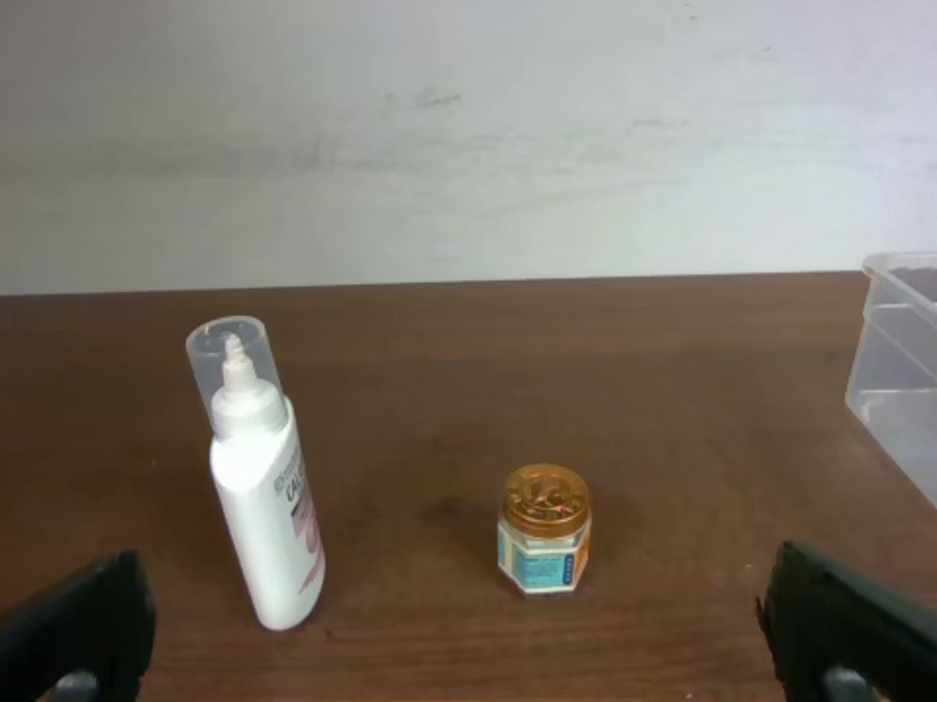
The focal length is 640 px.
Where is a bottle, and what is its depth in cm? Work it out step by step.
Position in the image: (255, 450)
Endpoints: (214, 482), (302, 463)
Size in pixels = √((302 - 214)² + (482 - 463)²) = 90 px
Real size ≈ 3.3 cm
Distance from the camera = focal length × real size / size in pixels = 640 × 3.3 / 90 = 23.5 cm
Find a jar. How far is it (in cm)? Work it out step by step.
Position in the image: (543, 518)
Endpoints: (544, 465), (544, 593)
Size in pixels = 593 - 465 = 128 px
Real size ≈ 5.9 cm
Distance from the camera = focal length × real size / size in pixels = 640 × 5.9 / 128 = 29.5 cm
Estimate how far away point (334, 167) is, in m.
0.572
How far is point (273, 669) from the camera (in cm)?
27.2
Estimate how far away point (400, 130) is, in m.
0.555
